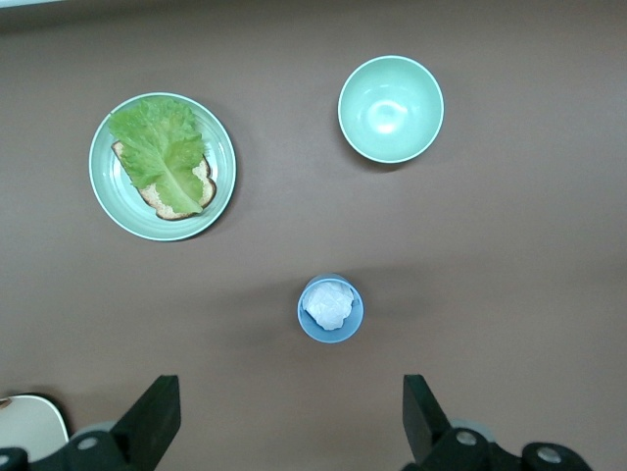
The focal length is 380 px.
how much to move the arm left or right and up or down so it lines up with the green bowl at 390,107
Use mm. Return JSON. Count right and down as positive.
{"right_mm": 111, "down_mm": -212}
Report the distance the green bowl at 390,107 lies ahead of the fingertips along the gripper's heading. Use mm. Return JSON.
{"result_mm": 378}
